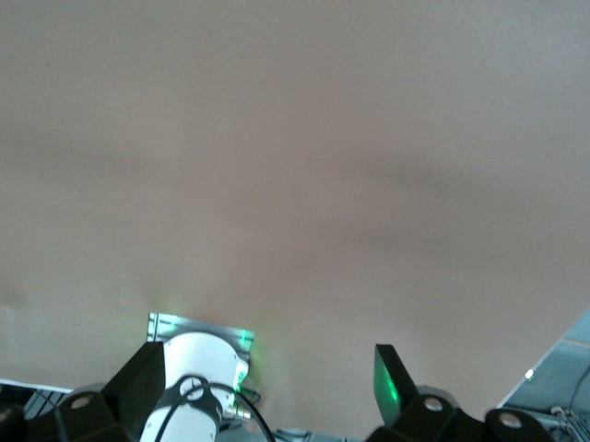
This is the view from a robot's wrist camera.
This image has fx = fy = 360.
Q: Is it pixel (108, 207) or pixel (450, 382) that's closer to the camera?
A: Pixel (108, 207).
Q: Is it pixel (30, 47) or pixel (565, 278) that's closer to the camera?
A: Pixel (30, 47).
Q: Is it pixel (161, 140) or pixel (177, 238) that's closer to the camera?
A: Pixel (161, 140).
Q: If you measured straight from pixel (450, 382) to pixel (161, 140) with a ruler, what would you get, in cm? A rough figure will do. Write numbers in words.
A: Seventy-three centimetres.
